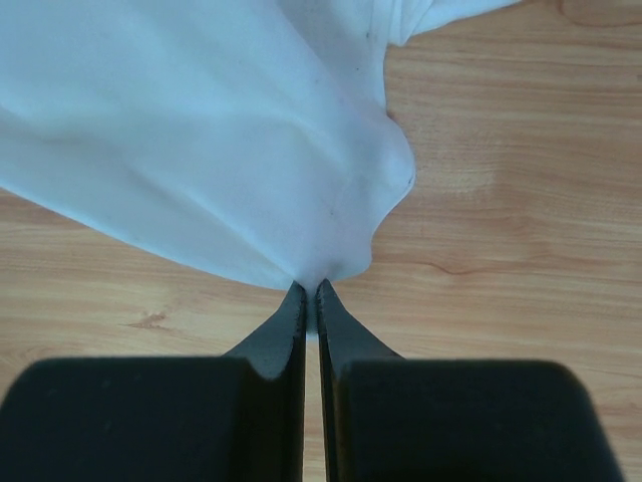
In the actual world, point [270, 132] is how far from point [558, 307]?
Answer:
16.2 cm
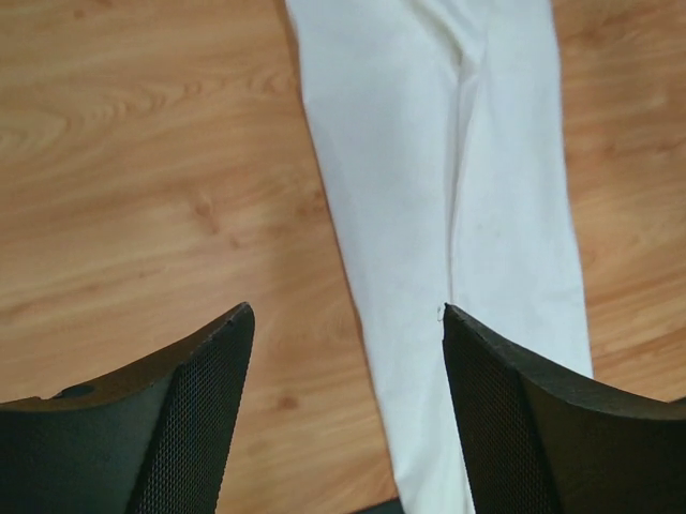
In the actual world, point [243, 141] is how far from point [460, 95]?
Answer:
18.5 cm
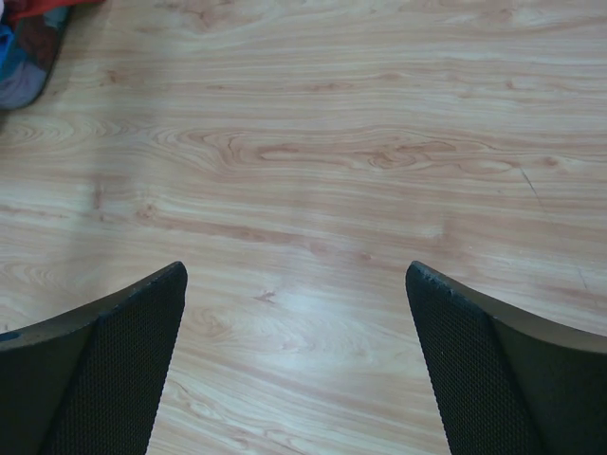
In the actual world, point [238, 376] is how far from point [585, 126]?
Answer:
39.8 cm
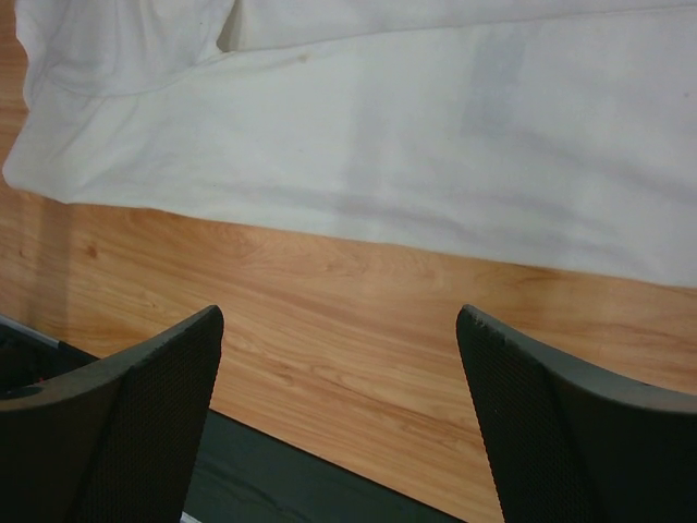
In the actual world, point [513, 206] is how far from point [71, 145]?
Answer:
42.2 cm
